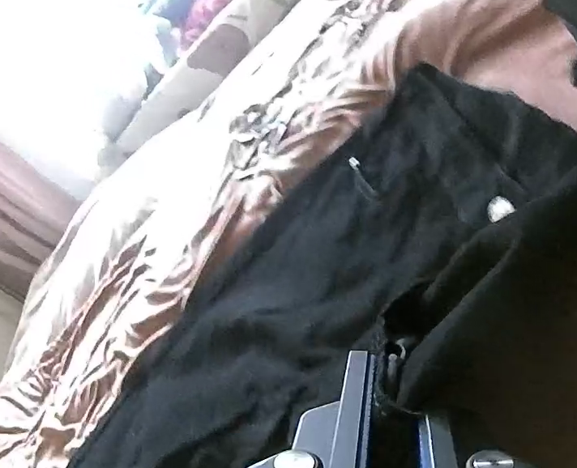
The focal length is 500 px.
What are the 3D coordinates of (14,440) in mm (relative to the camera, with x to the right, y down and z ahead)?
(-535, 376, 823)

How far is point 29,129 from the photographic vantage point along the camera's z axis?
1451 mm

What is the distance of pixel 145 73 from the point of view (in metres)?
1.47

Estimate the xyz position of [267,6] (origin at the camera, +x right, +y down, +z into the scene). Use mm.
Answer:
(-79, -638, 1364)

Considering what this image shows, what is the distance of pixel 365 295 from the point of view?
0.28 m

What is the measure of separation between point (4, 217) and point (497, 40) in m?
1.50

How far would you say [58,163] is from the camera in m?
1.50

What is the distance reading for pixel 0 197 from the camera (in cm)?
141.5

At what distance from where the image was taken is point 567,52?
0.33 metres

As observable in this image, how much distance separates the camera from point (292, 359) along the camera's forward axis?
0.983 feet

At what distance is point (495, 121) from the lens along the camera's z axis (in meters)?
0.30

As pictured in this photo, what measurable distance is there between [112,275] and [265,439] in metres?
0.70

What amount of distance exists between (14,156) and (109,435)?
1243 millimetres

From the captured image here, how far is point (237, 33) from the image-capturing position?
4.505ft

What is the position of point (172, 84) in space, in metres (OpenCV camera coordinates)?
(-0.342, -0.418, 1.410)
